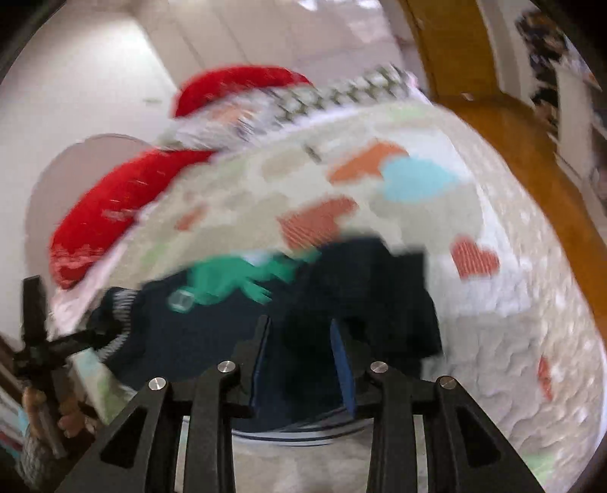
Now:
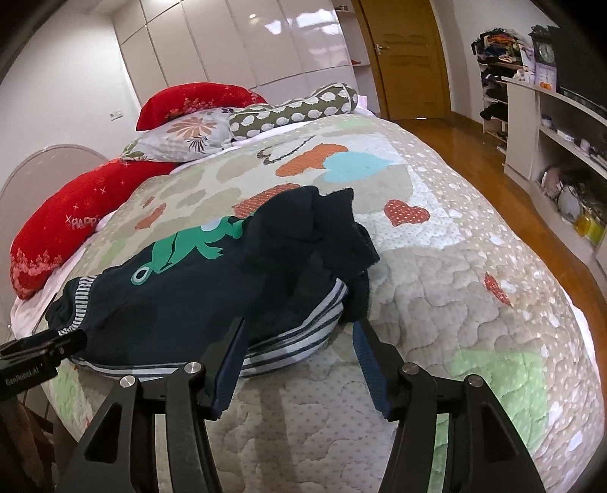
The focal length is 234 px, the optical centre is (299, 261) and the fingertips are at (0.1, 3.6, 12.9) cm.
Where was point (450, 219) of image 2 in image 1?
[520, 272]
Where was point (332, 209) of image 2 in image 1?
[398, 275]
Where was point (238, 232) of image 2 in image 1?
[287, 276]
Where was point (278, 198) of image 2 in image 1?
[337, 249]
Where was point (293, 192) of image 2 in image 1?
[356, 247]
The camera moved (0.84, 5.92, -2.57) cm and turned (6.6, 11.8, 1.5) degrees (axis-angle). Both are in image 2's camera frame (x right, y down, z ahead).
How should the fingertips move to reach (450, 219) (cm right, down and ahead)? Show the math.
In image 1: (520, 272)
Lens distortion: too large to triangulate
Depth ~ 17.9 cm
Right of the camera ~ 13.7 cm
Down from the camera ~ -3.8 cm
From the fingertips = (right, down, depth) - fingertips = (13.7, -3.8, 17.9) - (0.1, 3.6, 12.9) = (13.6, -7.4, 5.0) cm
Would closing now pinch that exact spot? no
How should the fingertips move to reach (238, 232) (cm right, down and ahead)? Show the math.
In image 1: (287, 276)
Lens distortion: small
Without the rotation = (287, 276) rotated by (-6.6, -11.8, -1.5) degrees = (238, 305)
Parallax in y = 305 - 232 = 73 px
Pixels from centre = 305 - 261 = 44 px
Depth = (focal length * move down - pixels from centre * move ahead) / parallax = (234 * 5.92 - 44 * (-2.57)) / 73 = (1385.28 - (-113.08)) / 73 = 1498.36 / 73 = 20.5 cm
Right of the camera ~ -5.5 cm
Down from the camera ~ -2.6 cm
From the fingertips = (right, down, depth) - fingertips = (-5.5, -2.6, 20.5) - (0.1, 3.6, 12.9) = (-5.6, -6.2, 7.6) cm
Would closing now pinch that exact spot? no
